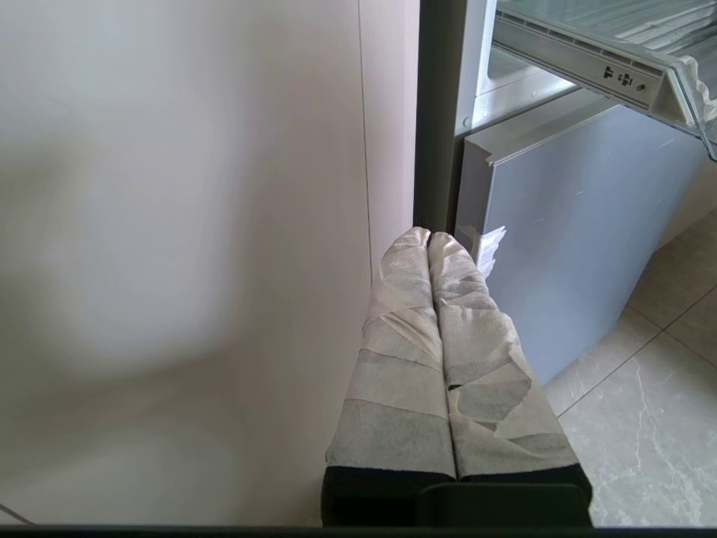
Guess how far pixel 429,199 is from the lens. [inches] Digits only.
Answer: 23.8
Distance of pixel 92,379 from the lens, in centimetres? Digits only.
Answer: 47.5
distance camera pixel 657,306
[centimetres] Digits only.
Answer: 127.6
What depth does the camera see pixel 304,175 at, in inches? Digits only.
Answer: 18.4
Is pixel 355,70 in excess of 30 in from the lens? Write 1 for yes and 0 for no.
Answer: 0
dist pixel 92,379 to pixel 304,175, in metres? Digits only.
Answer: 0.277
